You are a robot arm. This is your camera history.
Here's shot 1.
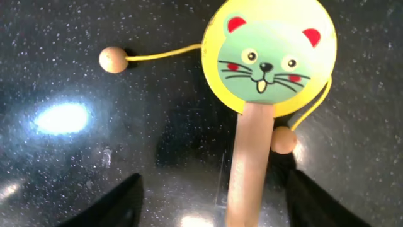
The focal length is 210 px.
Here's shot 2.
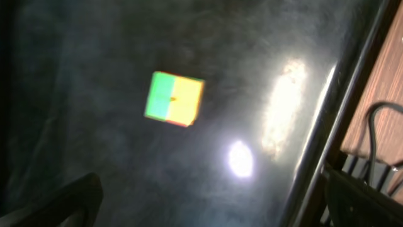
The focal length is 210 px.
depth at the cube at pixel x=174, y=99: 22.5 centimeters
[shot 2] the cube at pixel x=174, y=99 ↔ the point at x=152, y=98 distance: 2.5 centimeters
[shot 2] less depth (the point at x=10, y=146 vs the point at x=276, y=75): The point at x=276, y=75
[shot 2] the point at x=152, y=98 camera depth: 22.8 centimeters
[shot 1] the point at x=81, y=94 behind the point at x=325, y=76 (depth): 2.6 centimeters
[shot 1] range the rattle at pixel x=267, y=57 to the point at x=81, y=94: 9.0 centimeters
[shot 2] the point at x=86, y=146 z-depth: 30.5 centimeters
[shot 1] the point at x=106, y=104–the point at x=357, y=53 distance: 11.5 centimeters
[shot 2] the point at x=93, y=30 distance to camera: 26.7 centimeters
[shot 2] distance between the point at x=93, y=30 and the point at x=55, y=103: 12.2 centimeters
